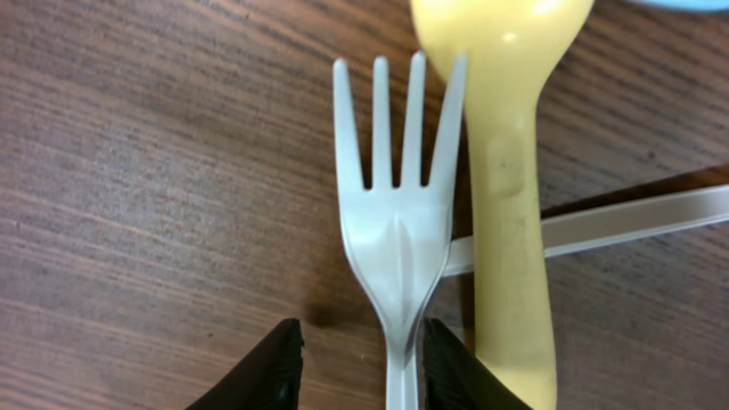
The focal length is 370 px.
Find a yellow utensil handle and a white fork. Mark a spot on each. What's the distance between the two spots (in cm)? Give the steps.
Yellow utensil handle: pixel (515, 337), depth ~ 9.1 cm
White fork: pixel (395, 220), depth ~ 8.6 cm
Difference in the image plane ~ 4.2 cm
Depth difference = 9.1 - 8.6 = 0.5 cm
Total distance = sqrt(difference in the image plane**2 + depth difference**2) = sqrt(4.2**2 + 0.5**2) = 4.2 cm
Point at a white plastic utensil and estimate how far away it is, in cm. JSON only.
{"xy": [621, 222], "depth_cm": 9.0}
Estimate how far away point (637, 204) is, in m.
0.088
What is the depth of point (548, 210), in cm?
9.0
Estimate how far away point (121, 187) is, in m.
0.090
